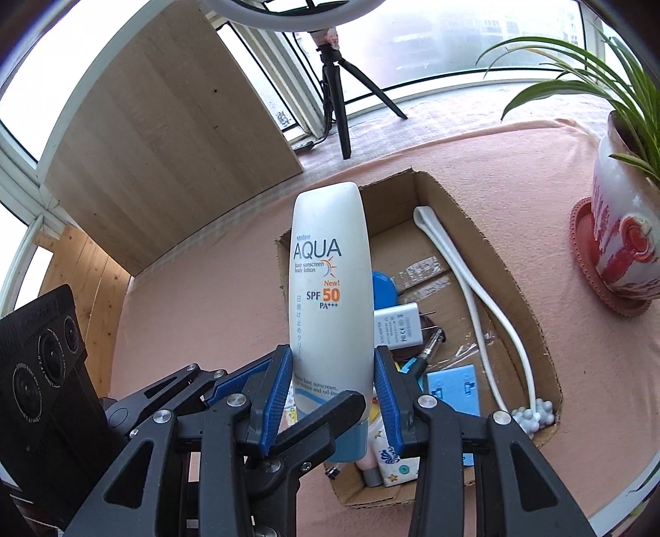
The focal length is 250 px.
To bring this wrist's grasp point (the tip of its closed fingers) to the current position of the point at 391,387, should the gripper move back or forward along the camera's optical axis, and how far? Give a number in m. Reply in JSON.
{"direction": "back", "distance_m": 0.046}

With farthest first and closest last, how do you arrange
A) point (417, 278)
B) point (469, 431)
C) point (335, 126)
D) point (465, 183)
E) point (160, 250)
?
1. point (160, 250)
2. point (335, 126)
3. point (465, 183)
4. point (417, 278)
5. point (469, 431)

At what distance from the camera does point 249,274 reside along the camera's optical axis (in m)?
0.325

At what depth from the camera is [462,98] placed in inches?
12.62

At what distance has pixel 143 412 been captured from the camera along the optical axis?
0.087 meters

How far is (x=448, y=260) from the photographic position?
19.4 cm

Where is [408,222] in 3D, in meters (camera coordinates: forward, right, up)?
(0.247, 0.079, 0.068)

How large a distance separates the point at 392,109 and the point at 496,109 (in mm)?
185

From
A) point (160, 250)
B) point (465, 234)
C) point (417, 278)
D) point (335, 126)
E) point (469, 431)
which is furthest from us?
point (160, 250)

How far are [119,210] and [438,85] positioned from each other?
69.1 centimetres

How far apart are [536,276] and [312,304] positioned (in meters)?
0.207

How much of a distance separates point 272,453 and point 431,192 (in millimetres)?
219

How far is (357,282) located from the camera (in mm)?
99

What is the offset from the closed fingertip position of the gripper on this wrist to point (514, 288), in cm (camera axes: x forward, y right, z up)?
(0.2, 11.5, 3.7)

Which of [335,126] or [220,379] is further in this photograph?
[335,126]

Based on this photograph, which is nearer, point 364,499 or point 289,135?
point 364,499

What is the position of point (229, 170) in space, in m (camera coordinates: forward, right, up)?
(0.365, -0.168, 0.196)

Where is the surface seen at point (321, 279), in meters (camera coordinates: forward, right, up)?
(0.101, -0.004, 0.004)

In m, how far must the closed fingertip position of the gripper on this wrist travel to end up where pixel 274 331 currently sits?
0.153

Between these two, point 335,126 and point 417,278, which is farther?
point 335,126

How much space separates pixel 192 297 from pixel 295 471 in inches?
14.71

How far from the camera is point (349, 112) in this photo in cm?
39.9

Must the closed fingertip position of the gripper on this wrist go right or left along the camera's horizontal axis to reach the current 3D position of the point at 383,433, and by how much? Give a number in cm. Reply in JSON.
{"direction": "right", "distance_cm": 3.6}

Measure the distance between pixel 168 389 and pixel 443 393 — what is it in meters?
0.163

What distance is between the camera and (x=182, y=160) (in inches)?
13.21

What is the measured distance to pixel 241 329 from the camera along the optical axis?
29.0 cm

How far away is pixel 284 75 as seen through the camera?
300 mm
